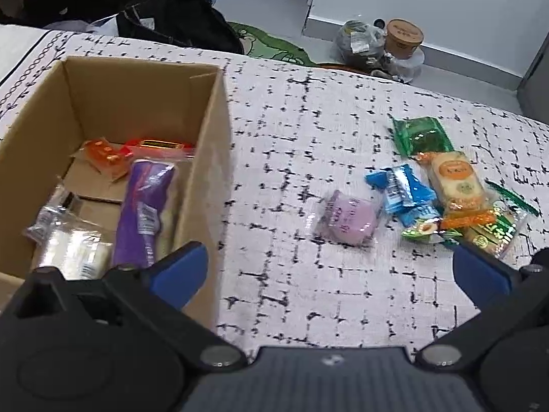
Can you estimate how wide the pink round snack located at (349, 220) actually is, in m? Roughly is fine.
0.05 meters

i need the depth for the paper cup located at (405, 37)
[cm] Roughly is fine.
124 centimeters

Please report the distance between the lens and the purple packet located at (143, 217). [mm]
228 millimeters

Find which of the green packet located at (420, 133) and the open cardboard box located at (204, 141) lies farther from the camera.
The green packet

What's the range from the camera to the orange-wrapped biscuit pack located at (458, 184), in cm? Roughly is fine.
32 centimeters

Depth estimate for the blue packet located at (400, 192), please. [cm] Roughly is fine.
32 centimeters

